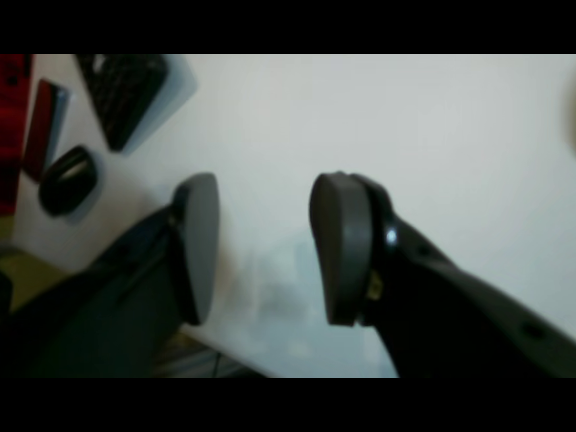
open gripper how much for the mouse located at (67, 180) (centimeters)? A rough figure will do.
Probably around 6 cm.

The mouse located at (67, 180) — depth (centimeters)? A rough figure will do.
That's 42 cm.

